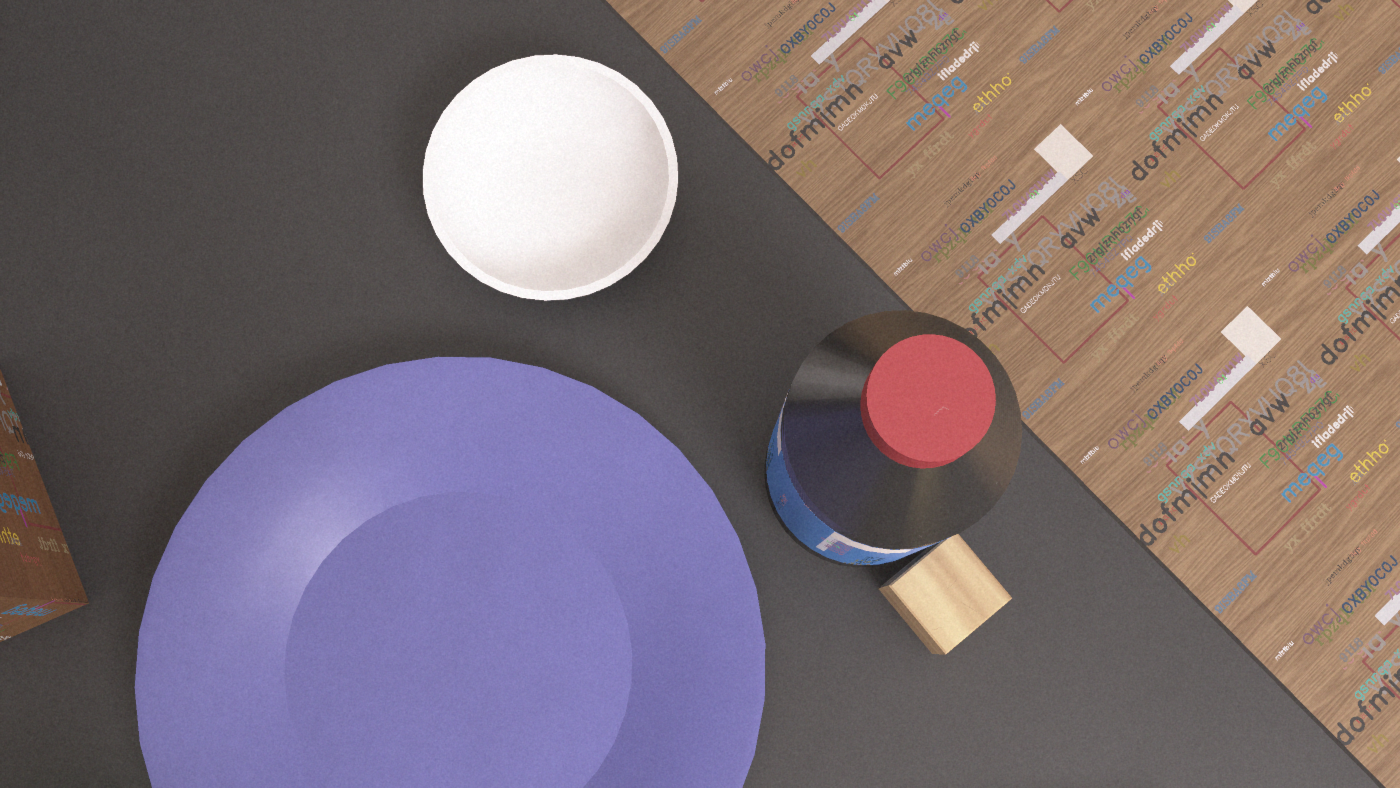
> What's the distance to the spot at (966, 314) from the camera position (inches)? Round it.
55
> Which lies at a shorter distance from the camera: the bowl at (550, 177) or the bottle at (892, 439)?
bottle
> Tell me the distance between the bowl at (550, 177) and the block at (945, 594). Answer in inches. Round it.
8
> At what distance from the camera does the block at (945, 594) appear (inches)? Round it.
18
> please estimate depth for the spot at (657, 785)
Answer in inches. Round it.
19
